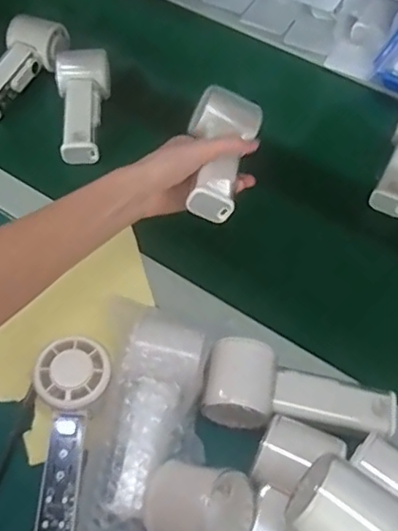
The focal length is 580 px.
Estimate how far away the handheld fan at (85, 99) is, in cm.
66.9
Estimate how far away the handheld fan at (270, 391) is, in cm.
46.2
